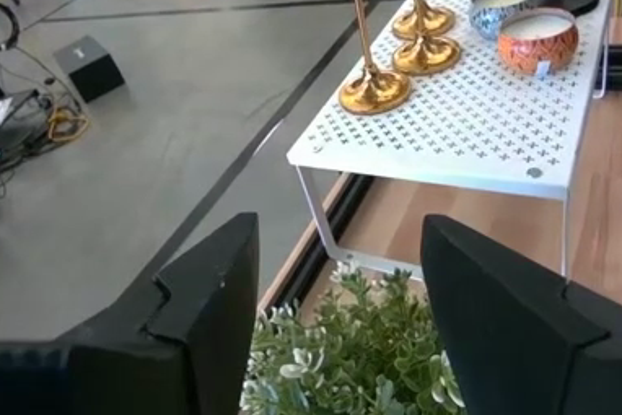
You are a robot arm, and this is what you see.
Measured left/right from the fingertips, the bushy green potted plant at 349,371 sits 1.6 cm right.
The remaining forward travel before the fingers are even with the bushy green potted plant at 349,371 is 10.6 cm.
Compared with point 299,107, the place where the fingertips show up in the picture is lower.
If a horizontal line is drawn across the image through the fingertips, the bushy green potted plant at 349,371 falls below it.
